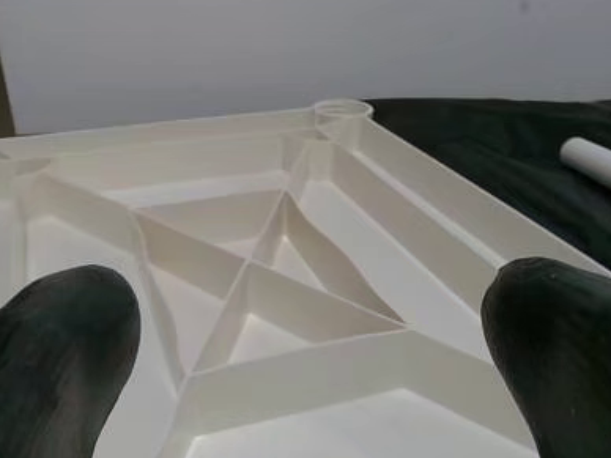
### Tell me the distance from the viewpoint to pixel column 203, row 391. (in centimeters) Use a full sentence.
The estimated depth of pixel column 203, row 391 from the camera is 23.9 centimeters.

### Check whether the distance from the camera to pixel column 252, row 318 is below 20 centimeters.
No.

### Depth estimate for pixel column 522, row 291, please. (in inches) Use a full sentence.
The range from the camera to pixel column 522, row 291 is 3.6 inches.

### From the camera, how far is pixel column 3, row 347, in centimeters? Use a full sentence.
Looking through the camera, pixel column 3, row 347 is about 6.7 centimeters away.

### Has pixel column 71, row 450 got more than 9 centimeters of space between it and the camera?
No.

